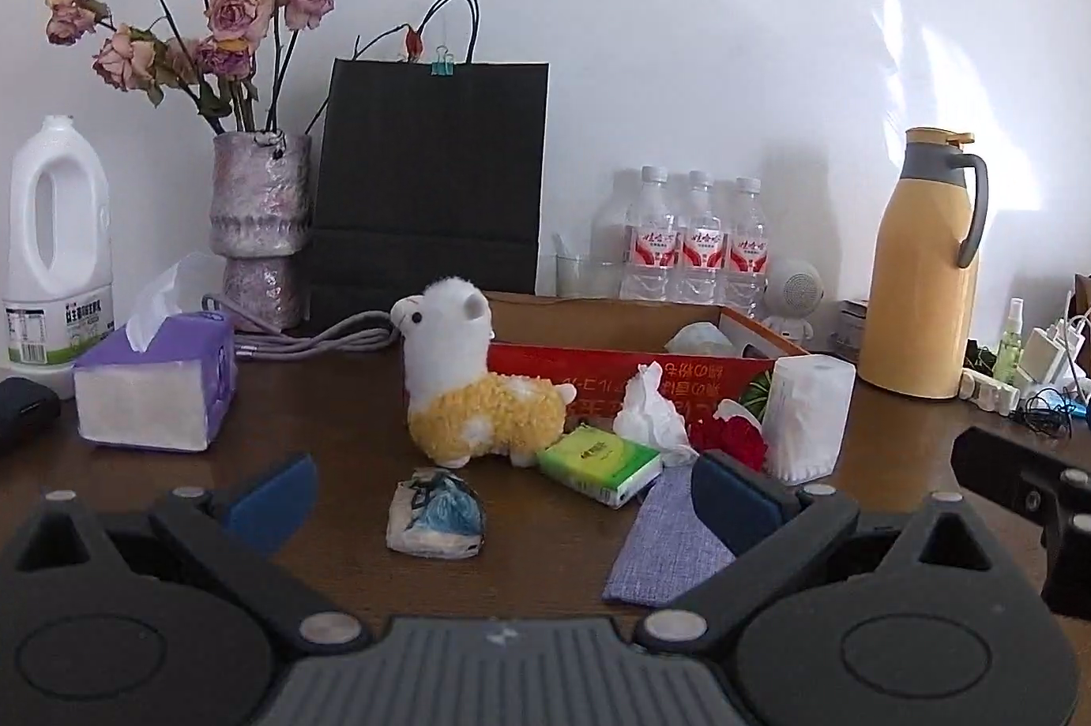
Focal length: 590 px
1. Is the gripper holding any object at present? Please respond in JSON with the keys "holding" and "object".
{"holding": false, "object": null}
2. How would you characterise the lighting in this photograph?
Natural daylight, with bright patches on the wall
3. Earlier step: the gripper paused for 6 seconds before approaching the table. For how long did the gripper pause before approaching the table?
6 seconds
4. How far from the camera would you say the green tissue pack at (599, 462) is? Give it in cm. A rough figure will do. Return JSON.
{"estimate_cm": 35}
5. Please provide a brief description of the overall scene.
A dark brown tabletop against a white wall holds assorted household items, including a plush toy, tissue packs, an open red box and a yellow jug. Clear bottles, a black paper bag and a vase of dried-looking pink flowers stand towards the back. The open jaws of a dark gripper occupy the foreground.
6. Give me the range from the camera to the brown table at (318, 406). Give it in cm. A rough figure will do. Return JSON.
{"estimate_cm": 46}
